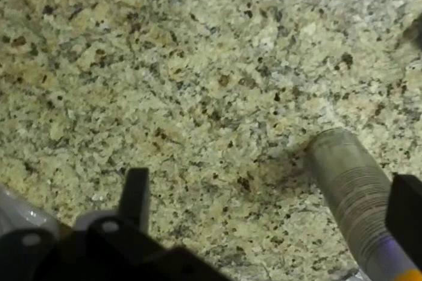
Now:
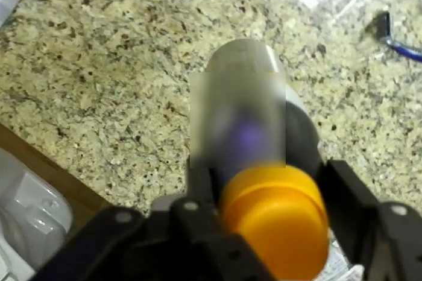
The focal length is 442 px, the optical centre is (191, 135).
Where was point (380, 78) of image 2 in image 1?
[418, 91]
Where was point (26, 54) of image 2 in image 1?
out of view
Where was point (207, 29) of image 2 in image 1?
[204, 40]
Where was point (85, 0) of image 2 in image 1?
[47, 9]
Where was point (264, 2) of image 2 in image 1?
[277, 3]
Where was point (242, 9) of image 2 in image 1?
[248, 13]
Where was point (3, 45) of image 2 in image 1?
out of view
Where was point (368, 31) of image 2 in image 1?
[406, 35]
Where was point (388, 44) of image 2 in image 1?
out of view
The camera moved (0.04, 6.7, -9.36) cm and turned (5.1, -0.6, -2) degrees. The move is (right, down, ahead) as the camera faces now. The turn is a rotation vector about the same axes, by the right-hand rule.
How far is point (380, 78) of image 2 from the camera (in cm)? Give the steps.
Match in image 1: (418, 91)
Lens distortion: small
Without the rotation = (418, 91) rotated by (-5.1, 0.6, 2) degrees = (424, 138)
Disparity in y = 138 - 78 = 60 px
Pixels from centre = 138 - 135 = 3 px
Depth = (focal length * move down - pixels from centre * move ahead) / disparity = (442 * 6.7 - 3 * (-9.36)) / 60 = (2961.4 - (-28.08)) / 60 = 2989.48 / 60 = 49.8 cm
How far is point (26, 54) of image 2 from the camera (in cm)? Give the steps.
Match in image 1: out of view, so can't triangulate
Estimated depth ≈ 48.9 cm
